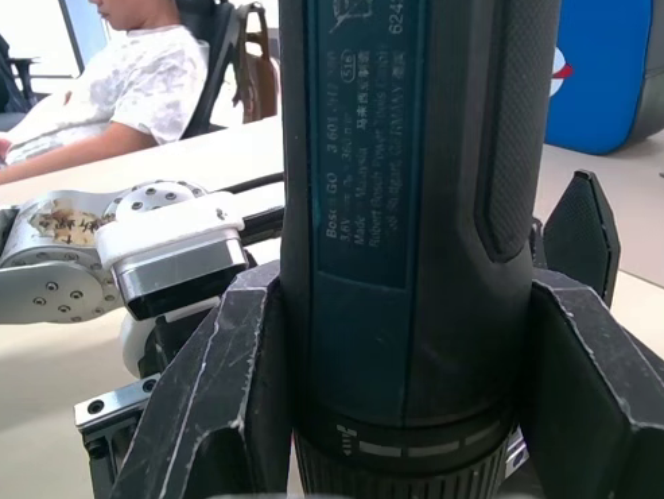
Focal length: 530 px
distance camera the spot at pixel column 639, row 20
0.467 metres
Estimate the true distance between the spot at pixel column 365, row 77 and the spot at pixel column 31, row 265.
0.239 metres
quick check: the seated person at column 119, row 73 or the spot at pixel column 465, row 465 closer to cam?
the spot at pixel column 465, row 465
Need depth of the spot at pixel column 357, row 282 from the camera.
0.068 metres
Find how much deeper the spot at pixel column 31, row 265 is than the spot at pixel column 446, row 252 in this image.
0.186 metres
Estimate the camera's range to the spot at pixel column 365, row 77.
0.059 metres
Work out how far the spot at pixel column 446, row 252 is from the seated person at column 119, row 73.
1.350 metres
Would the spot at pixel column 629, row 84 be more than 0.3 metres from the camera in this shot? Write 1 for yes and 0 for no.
1
